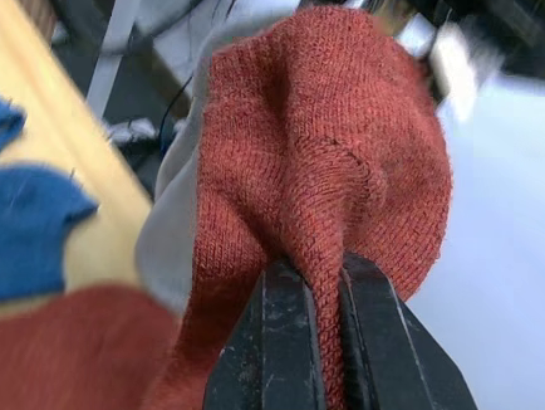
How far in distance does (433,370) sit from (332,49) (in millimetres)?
68

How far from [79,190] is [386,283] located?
0.27 meters

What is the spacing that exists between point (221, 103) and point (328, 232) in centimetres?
4.3

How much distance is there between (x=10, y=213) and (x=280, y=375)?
0.874 feet

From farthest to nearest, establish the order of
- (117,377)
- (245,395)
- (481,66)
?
(117,377) > (481,66) > (245,395)

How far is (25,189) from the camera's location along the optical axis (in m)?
0.29

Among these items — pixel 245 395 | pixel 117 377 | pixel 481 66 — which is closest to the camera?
pixel 245 395

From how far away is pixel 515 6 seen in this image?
137mm

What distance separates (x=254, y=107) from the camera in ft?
0.36

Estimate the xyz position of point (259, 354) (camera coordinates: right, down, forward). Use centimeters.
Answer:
(-0.2, 2.0, 6.6)

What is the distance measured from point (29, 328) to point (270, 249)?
8.04 inches

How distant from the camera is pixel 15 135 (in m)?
0.32

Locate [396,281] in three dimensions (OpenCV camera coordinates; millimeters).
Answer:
(27, 16, 104)

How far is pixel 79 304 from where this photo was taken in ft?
0.88

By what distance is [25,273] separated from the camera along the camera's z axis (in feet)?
0.86

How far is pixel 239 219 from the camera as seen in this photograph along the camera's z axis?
0.329ft

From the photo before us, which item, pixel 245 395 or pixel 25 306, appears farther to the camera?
pixel 25 306

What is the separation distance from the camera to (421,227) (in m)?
0.10

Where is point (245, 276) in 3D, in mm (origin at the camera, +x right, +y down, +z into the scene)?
(-5, 14, 98)

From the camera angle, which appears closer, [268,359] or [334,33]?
[268,359]

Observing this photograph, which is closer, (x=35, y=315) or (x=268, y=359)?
(x=268, y=359)

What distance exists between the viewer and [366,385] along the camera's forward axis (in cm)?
6.3

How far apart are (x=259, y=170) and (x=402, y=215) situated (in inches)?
1.25
